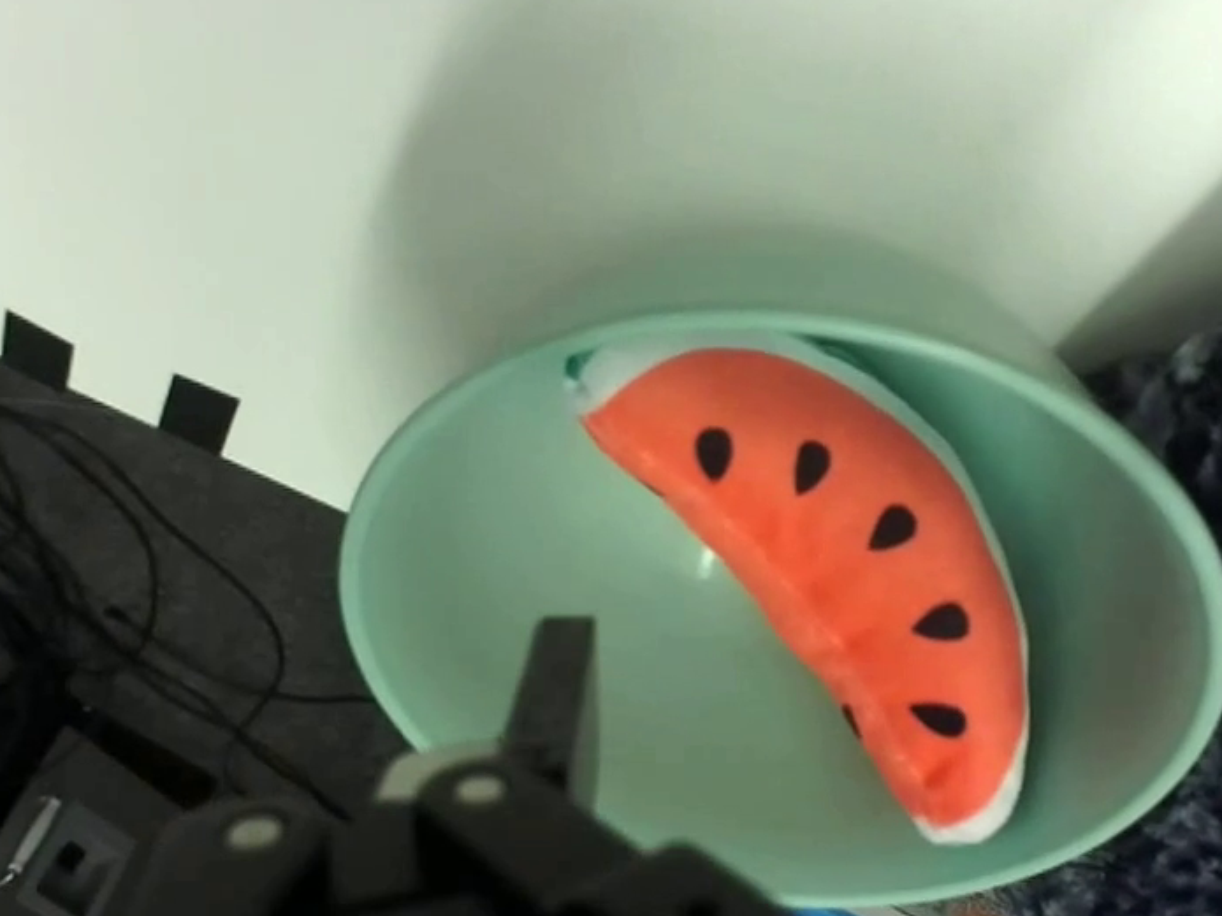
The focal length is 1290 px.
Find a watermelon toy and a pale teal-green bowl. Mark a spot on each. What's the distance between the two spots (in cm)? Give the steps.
Watermelon toy: pixel (853, 540), depth ≈ 26.4 cm
Pale teal-green bowl: pixel (401, 568), depth ≈ 25.4 cm
Gap in the image plane ≈ 9.0 cm
Depth gap = 26.4 − 25.4 = 1.0 cm
Distance = √(gap in the image plane² + depth gap²) = √(9.0² + 1.0²) = 9.1 cm
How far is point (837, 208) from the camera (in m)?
0.27
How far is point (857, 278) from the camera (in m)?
0.22
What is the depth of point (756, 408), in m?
0.26
